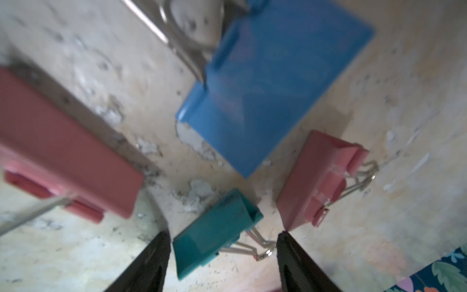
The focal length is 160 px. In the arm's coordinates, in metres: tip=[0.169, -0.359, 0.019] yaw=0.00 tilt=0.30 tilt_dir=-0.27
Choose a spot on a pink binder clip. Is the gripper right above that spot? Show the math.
Pink binder clip: pixel (318, 177)
Where the gripper would land: (222, 225)
Offset right in the image: about 0.044 m
Offset up in the image: about 0.040 m
Image right, in the arm's axes = (cos(yaw), sin(yaw)) = (cos(0.00), sin(0.00)) = (1.000, 0.000)
Image up, in the arm's axes = (-sin(yaw), cos(yaw)) = (0.000, 1.000)
Move = offset right * image right + offset up * image up = 0.044 * (1.000, 0.000) + 0.040 * (0.000, 1.000) = (0.044, 0.040) m
Target = tip + move = (0.169, -0.359) + (0.044, 0.040) = (0.213, -0.319) m
Distance to move = sqrt(0.044^2 + 0.040^2) = 0.059 m
Lined up (within 0.02 m)? 0.059 >= 0.02, so no
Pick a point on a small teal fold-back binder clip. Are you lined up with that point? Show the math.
Small teal fold-back binder clip: pixel (214, 227)
Where the gripper would land: (222, 225)
Offset right in the image: about -0.007 m
Offset up in the image: about 0.015 m
Image right, in the arm's axes = (cos(yaw), sin(yaw)) = (cos(0.00), sin(0.00)) = (1.000, 0.000)
Image up, in the arm's axes = (-sin(yaw), cos(yaw)) = (0.000, 1.000)
Move = offset right * image right + offset up * image up = -0.007 * (1.000, 0.000) + 0.015 * (0.000, 1.000) = (-0.007, 0.015) m
Target = tip + move = (0.169, -0.359) + (-0.007, 0.015) = (0.162, -0.344) m
Distance to move = sqrt((-0.007)^2 + 0.015^2) = 0.017 m
Lined up (within 0.02 m)? 0.017 < 0.02, so yes
